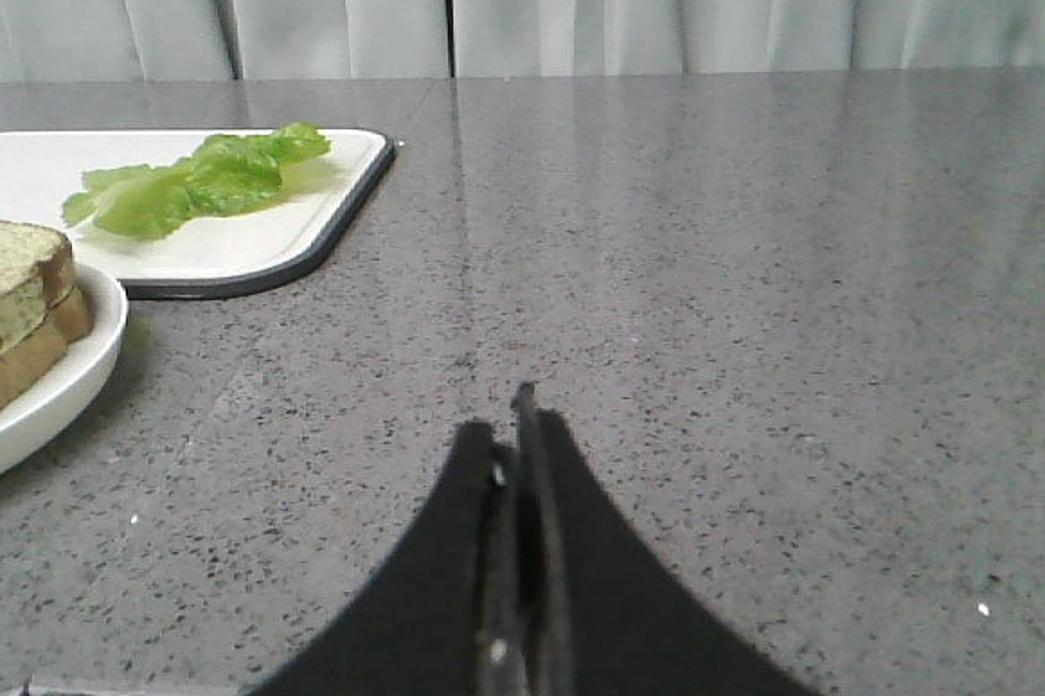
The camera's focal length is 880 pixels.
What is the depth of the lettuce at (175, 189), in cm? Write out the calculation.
Real span ≈ 13.8 cm
Edges: (65, 221), (330, 145)
Span in pixels = √((330 - 65)² + (221 - 145)²) = 276 px
Depth = focal length · real span / span in pixels = 880 · 13.8 / 276 = 44.0 cm
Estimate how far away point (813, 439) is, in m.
0.279
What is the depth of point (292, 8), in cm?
78.1
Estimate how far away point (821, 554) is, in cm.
23.3
